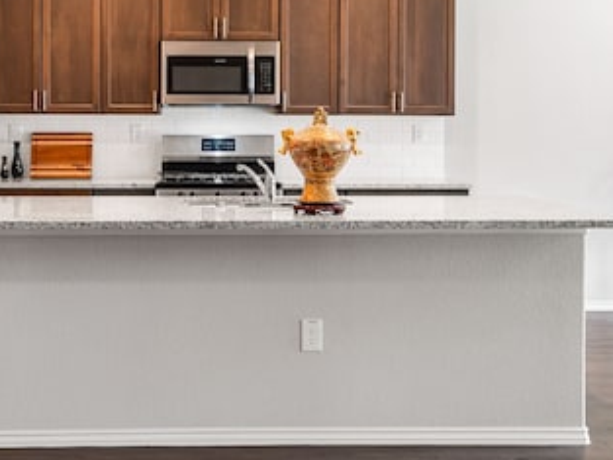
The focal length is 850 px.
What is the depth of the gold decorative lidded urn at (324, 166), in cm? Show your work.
Edge pixels: (320, 106), (320, 214)
True size ~ 36.8 cm
Apparent size = 214 - 106 = 108 px
Depth = focal length * true size / apparent size = 850 * 36.8 / 108 = 289.6 cm
